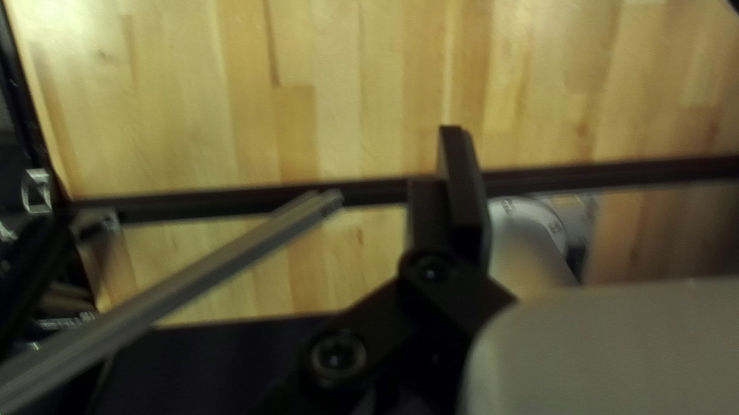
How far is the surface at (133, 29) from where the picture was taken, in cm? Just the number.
45.1
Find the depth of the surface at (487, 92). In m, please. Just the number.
0.502
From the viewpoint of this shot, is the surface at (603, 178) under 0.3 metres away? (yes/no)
no
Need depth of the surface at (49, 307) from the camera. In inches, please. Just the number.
20.0
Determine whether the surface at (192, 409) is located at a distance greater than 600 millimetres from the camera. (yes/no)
yes
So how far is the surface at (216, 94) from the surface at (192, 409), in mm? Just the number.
476
